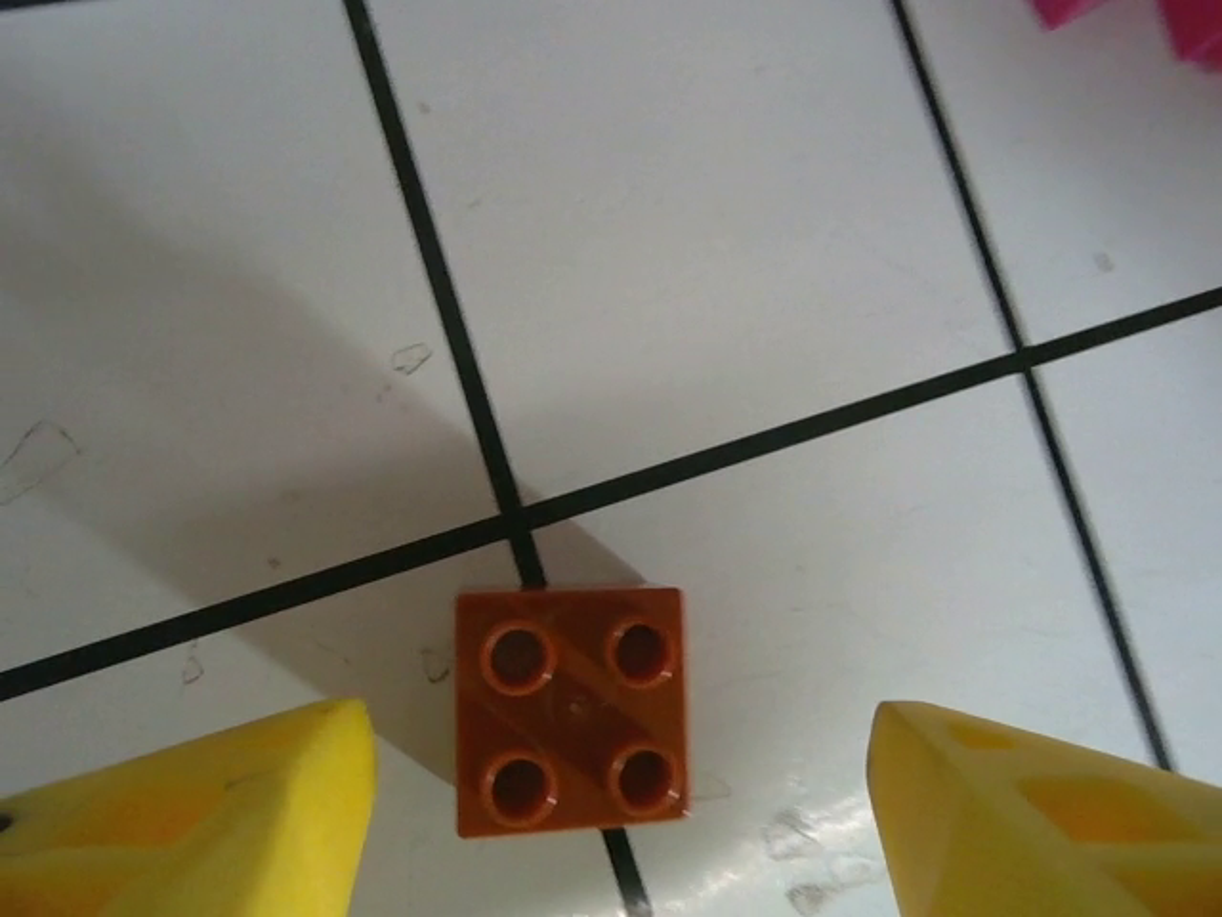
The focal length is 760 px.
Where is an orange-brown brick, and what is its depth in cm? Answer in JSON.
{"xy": [569, 698], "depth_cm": 9.9}
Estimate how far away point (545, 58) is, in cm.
13.1
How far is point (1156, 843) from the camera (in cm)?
6.1
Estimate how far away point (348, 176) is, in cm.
12.2
